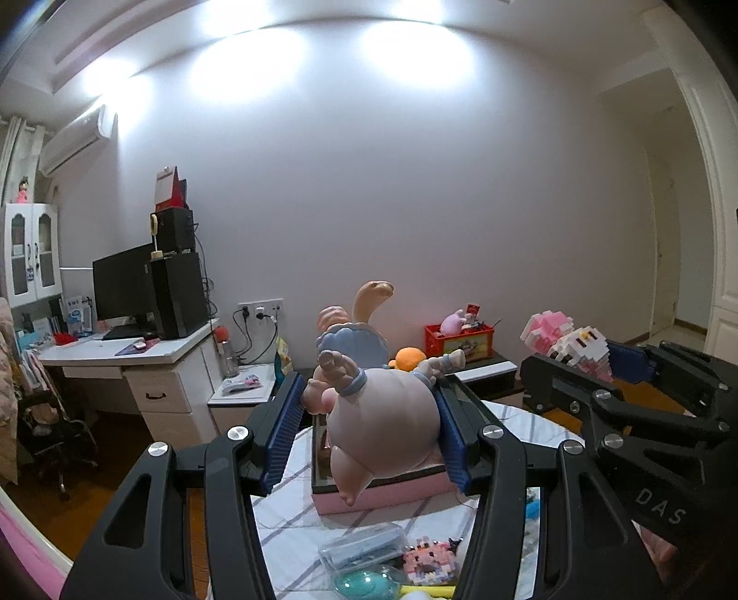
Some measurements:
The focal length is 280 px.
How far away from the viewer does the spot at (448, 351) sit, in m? about 1.34 metres
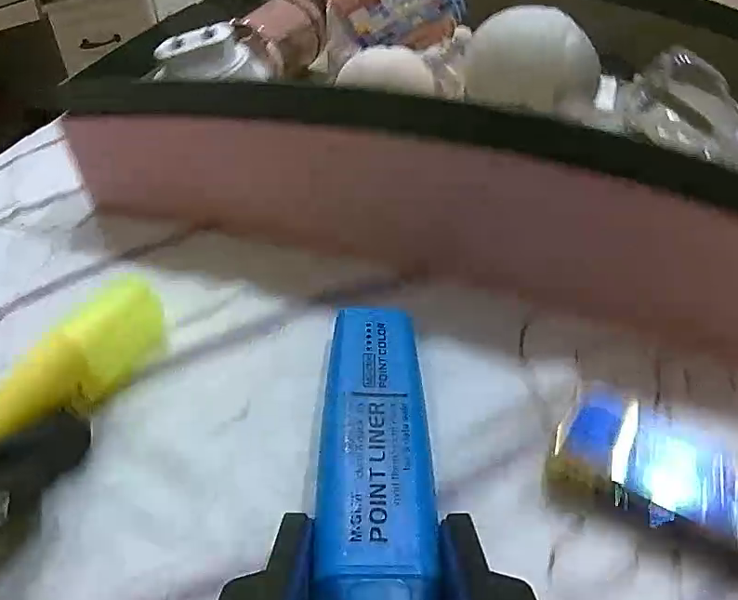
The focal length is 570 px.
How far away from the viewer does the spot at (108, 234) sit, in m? about 0.20 metres
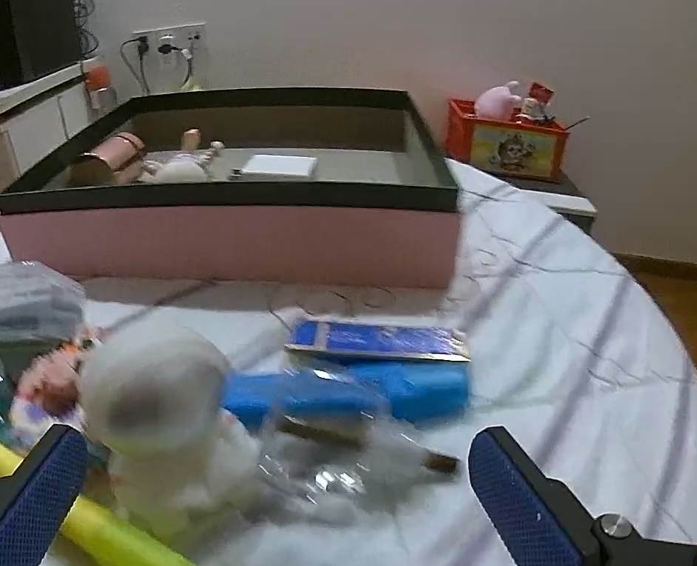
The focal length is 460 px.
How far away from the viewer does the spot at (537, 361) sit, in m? about 0.21 metres
